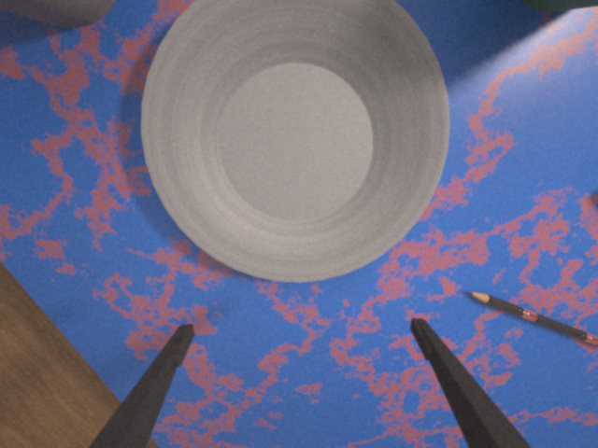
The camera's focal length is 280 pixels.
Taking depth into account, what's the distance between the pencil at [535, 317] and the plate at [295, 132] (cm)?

Looks like 23.2 cm.

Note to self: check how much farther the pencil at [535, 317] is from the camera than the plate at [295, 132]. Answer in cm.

by 5.3 cm

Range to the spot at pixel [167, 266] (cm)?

20.9 cm from the camera.

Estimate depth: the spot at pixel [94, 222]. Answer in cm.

I'd estimate 19.5 cm.

